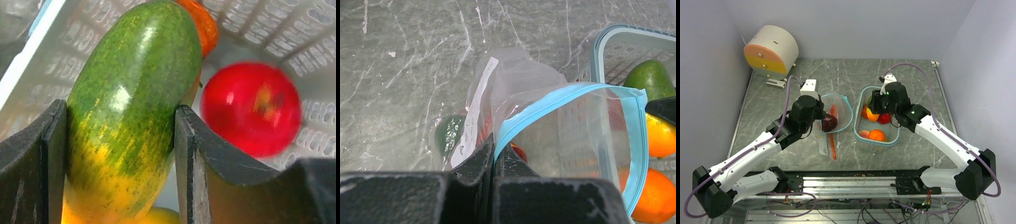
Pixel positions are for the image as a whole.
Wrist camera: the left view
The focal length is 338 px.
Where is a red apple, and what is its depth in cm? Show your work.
Location: (252, 107)
Edges: (211, 77), (297, 133)
Span in pixels = √((297 - 211)² + (133 - 77)²) = 103 px
Real span ≈ 7.8 cm
Depth = focal length × real span / span in pixels = 338 × 7.8 / 103 = 25.6 cm
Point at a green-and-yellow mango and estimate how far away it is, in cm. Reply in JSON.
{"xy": [127, 114], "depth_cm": 12.9}
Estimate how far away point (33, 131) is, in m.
0.104
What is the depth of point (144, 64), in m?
0.133
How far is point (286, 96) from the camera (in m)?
0.253
